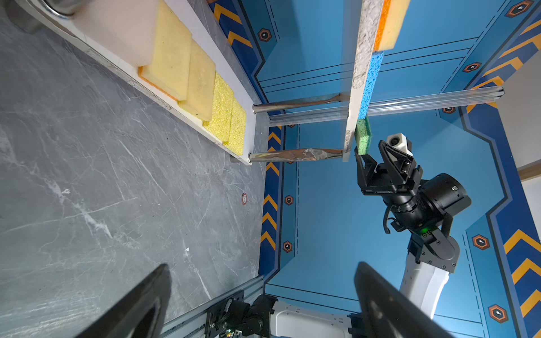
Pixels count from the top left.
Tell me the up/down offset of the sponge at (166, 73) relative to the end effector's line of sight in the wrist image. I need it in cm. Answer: 7.7 up
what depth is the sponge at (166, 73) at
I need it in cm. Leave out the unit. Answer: 27.3
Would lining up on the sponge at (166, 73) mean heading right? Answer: No
